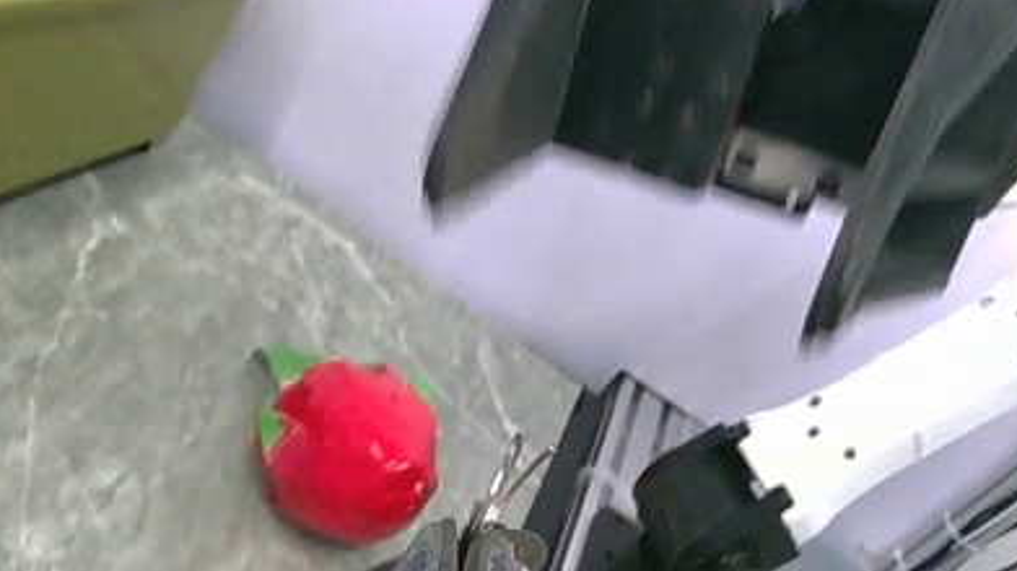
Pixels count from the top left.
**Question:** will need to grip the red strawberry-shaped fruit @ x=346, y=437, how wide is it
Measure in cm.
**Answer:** 9.0

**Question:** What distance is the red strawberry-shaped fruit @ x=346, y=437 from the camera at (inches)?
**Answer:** 19.6

